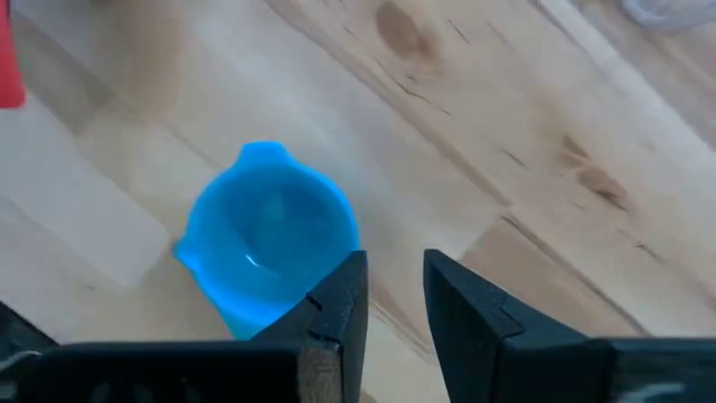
1. Fingertips: closer than 10 centimetres to the teal measuring cup at (x=269, y=241)? True or false?
True
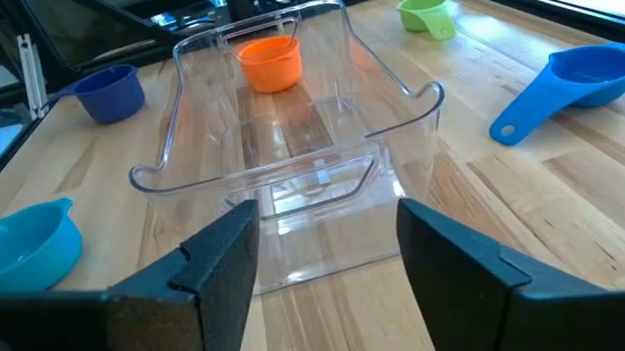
2. Fingertips: closer than 4 centimetres to the basket at (x=291, y=161)? True or false?
False
